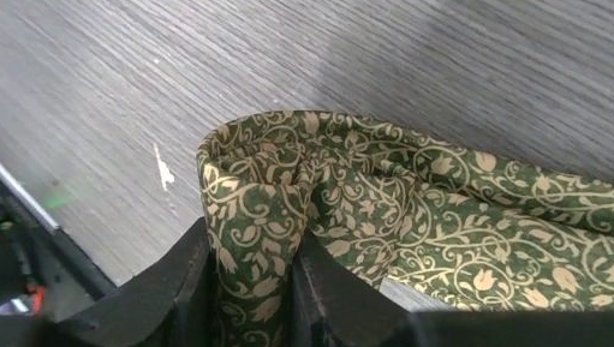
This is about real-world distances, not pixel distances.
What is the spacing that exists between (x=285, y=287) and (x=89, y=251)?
23.5 cm

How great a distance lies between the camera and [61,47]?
0.255m

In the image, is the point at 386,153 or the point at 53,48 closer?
the point at 386,153

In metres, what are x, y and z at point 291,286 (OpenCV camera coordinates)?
(-0.004, 0.023, 0.109)

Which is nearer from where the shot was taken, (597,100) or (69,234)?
(597,100)

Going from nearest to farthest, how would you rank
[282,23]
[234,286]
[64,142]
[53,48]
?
1. [234,286]
2. [282,23]
3. [53,48]
4. [64,142]

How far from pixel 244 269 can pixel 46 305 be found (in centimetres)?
29.4

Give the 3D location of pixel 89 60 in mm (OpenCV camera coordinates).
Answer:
(-107, -56, 246)

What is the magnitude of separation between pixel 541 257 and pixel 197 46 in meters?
0.142

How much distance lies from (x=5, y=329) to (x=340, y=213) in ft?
0.354

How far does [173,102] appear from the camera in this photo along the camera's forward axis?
8.76 inches

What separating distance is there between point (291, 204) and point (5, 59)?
0.260m

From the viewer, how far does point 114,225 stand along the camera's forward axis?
280 millimetres

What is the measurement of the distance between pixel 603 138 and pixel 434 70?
1.85 inches

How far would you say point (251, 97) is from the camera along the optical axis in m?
0.198

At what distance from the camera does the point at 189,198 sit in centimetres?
23.7

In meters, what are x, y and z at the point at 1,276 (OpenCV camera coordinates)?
(-0.192, 0.065, 0.309)

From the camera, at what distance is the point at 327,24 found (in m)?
0.170

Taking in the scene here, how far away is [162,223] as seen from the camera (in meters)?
0.254

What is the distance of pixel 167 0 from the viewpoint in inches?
8.07

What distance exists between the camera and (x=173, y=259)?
0.105m

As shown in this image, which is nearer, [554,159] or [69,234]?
[554,159]

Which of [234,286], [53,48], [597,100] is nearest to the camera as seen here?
[234,286]
